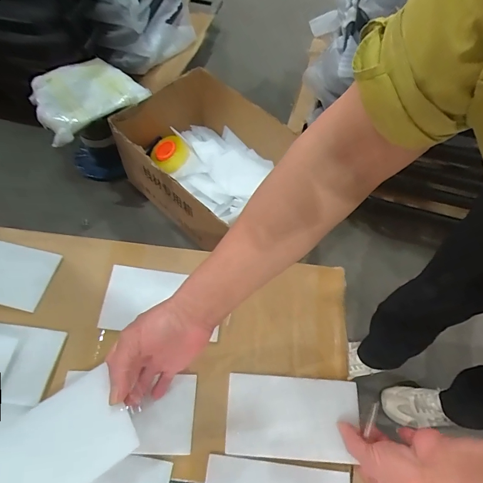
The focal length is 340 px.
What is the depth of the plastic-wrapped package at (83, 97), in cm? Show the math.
Endpoints: (52, 146), (149, 90)
True size: about 32.8 cm
Size in the image = sqrt((149 - 52)^2 + (146 - 90)^2) = 112 px
Distance from the camera = focal length * true size / size in the image = 340 * 32.8 / 112 = 99.6 cm
